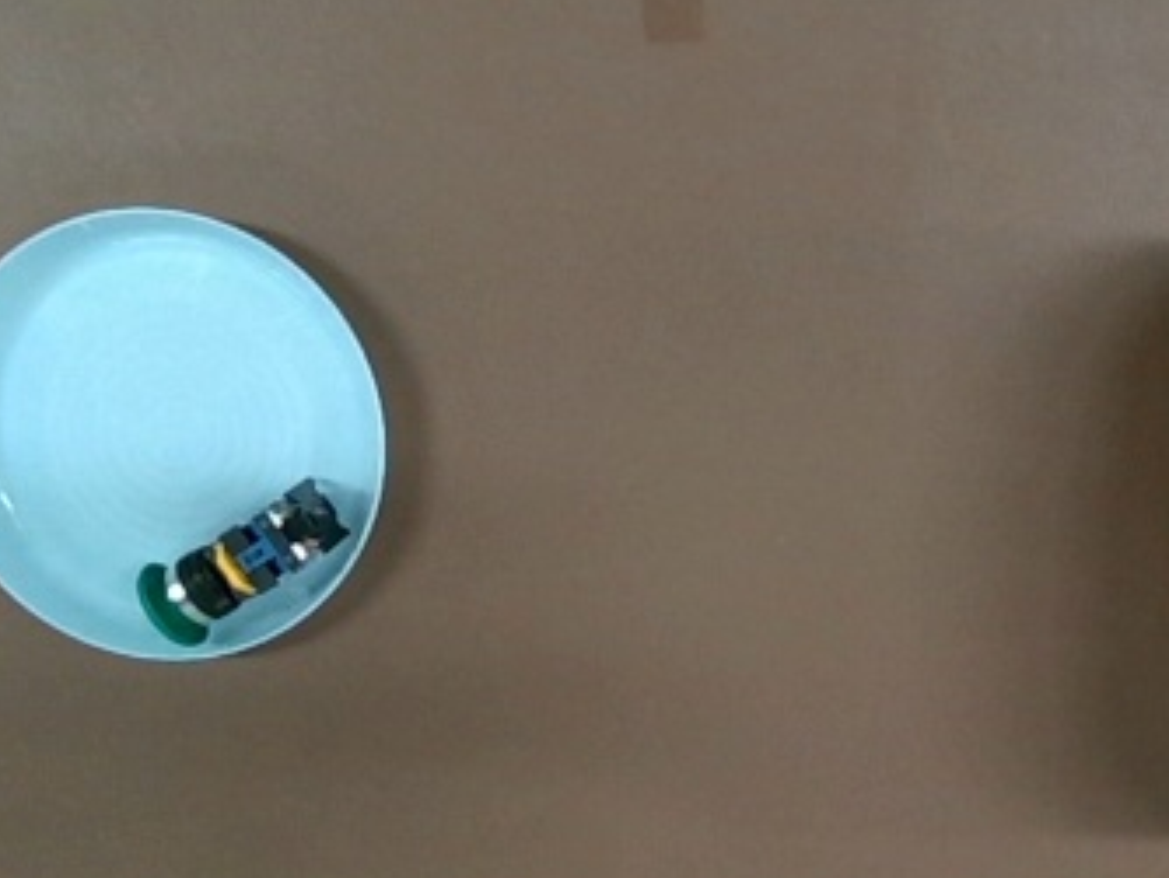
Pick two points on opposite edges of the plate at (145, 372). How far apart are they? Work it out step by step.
Real size: about 18.4 cm
Opposite edges: (157, 211), (157, 659)
Size in the image = 659 - 211 = 448 px
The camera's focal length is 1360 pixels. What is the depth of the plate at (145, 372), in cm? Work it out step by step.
Depth = focal length * real size / size in the image = 1360 * 18.4 / 448 = 55.9 cm
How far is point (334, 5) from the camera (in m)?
0.537
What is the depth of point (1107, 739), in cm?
58.6
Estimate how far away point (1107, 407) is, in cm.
56.2
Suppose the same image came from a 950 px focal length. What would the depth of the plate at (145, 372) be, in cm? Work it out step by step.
Depth = focal length * real size / size in the image = 950 * 18.4 / 448 = 39.0 cm
